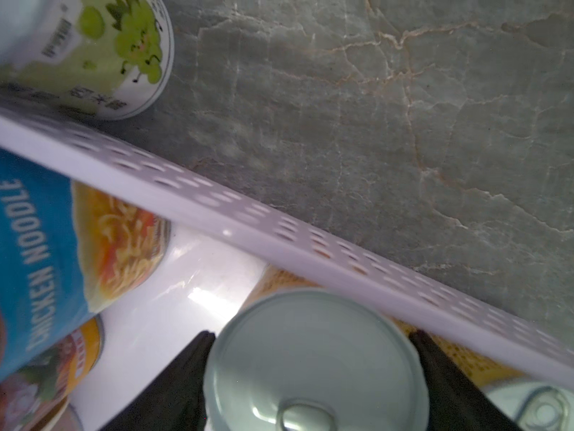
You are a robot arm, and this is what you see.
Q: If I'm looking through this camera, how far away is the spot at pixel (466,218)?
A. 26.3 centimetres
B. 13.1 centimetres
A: B.
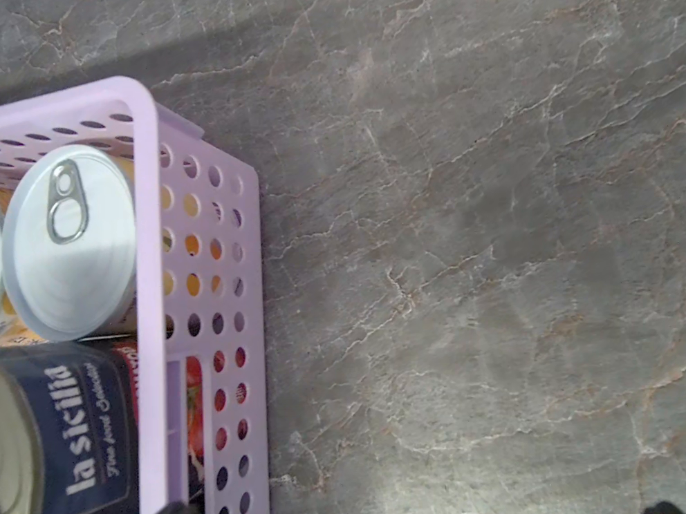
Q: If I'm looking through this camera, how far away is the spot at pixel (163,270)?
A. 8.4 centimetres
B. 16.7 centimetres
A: B.
